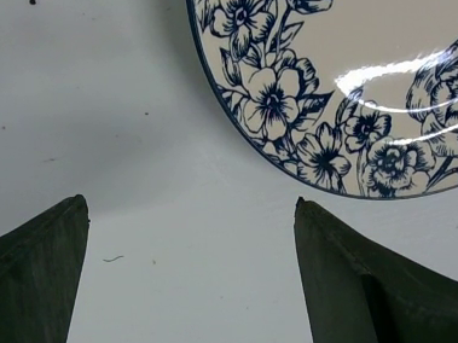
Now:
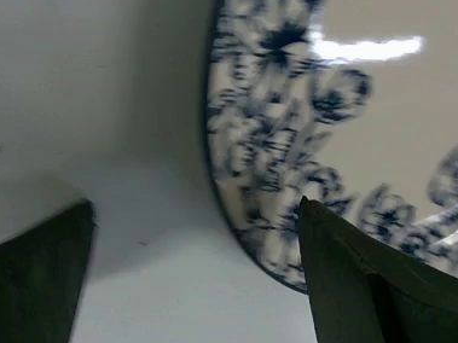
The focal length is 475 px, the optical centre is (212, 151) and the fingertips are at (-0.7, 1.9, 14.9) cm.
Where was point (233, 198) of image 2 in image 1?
[216, 57]
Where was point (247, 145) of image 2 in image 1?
[228, 14]
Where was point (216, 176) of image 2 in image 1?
[200, 31]
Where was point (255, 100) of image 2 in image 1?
out of view
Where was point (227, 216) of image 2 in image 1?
[210, 72]
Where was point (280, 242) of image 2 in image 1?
[260, 115]
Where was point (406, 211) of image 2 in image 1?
[385, 121]
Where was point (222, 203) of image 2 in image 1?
[206, 60]
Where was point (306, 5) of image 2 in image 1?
out of view
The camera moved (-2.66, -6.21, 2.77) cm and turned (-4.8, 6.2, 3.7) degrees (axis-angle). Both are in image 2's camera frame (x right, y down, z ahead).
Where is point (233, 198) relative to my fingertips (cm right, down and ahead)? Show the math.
In image 1: (216, 57)
Lens distortion: small
Without the rotation = (216, 57) rotated by (4.8, -6.2, -3.7) degrees = (156, 16)
Disparity in y = 16 - 198 = -182 px
Pixels from centre = 16 - 151 = -135 px
Depth = (focal length * move down - pixels from centre * move ahead) / disparity = (475 * (-6.21) - (-135) * 2.77) / (-182) = (-2949.75 - (-373.95)) / (-182) = -2575.8 / (-182) = 14.2 cm
Right of the camera = (x - centre x) * depth / focal length = (233 - 212) * 14.2 / 475 = 0.6 cm
Down from the camera = (y - centre y) * depth / focal length = (198 - 151) * 14.2 / 475 = 1.4 cm
From the fingertips = (right, down, depth) - fingertips = (0.6, 1.4, 14.2) - (-0.7, 1.9, 14.9) = (1.3, -0.5, -0.7) cm
Between the fingers? yes
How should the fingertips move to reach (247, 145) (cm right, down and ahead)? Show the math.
In image 1: (228, 14)
Lens distortion: small
Without the rotation = (228, 14) rotated by (4.8, -6.2, -3.7) degrees = (166, -30)
Disparity in y = -30 - 145 = -175 px
Pixels from centre = -30 - 151 = -181 px
Depth = (focal length * move down - pixels from centre * move ahead) / disparity = (475 * (-6.21) - (-181) * 2.77) / (-175) = (-2949.75 - (-501.37)) / (-175) = -2448.38 / (-175) = 14.0 cm
Right of the camera = (x - centre x) * depth / focal length = (247 - 212) * 14.0 / 475 = 1.0 cm
Down from the camera = (y - centre y) * depth / focal length = (145 - 151) * 14.0 / 475 = -0.2 cm
From the fingertips = (right, down, depth) - fingertips = (1.0, -0.2, 14.0) - (-0.7, 1.9, 14.9) = (1.7, -2.1, -0.9) cm
Between the fingers? no
